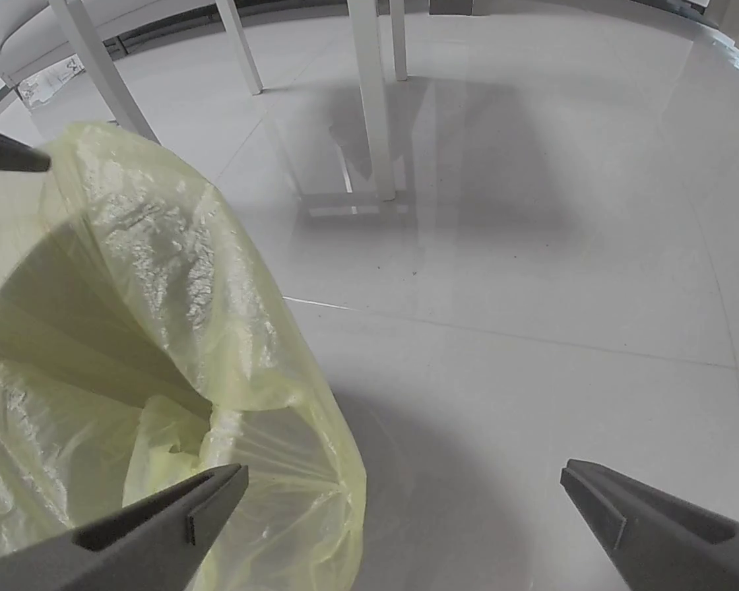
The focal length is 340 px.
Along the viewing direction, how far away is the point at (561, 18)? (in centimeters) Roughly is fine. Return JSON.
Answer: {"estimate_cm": 84}
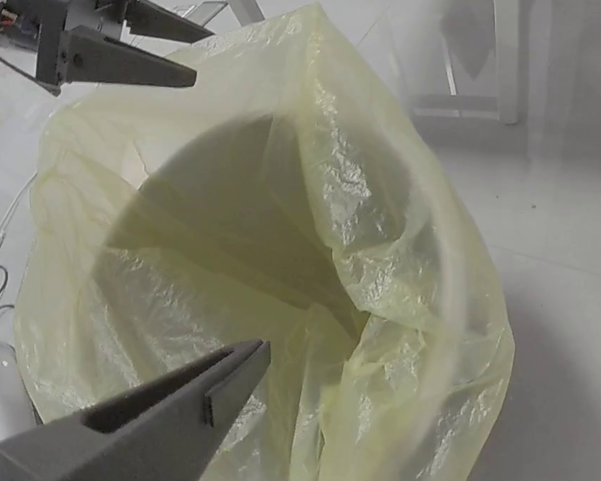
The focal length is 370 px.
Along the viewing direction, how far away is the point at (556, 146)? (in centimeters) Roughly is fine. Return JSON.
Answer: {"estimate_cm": 36}
